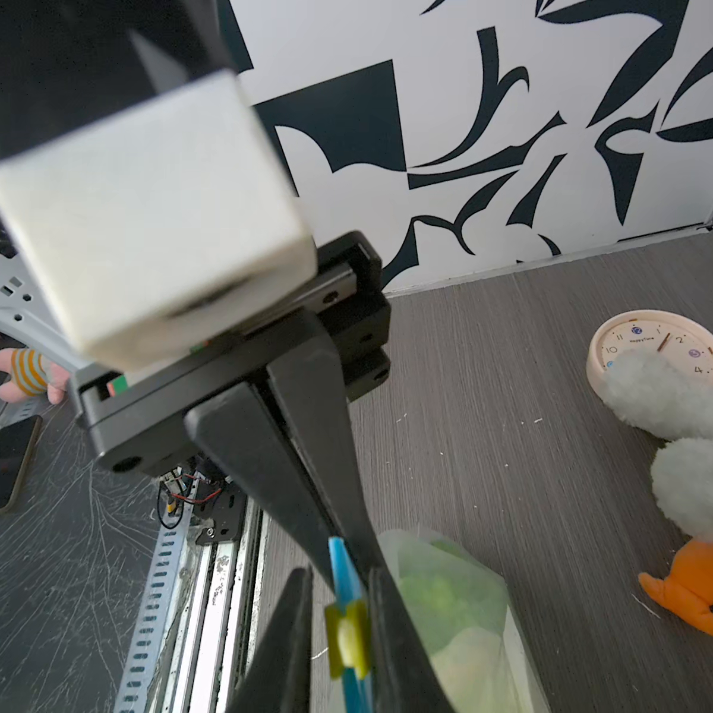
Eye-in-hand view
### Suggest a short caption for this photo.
Robot grippers holding a small blue and yellow item

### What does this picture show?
Dark gripper fingers hold a small blue and yellow object above a grey wood-grain surface, with a round pale dial, a fluffy grey and orange item and a translucent bag nearby, and a black-and-white patterned wall behind.

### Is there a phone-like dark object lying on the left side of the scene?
Yes, there is.

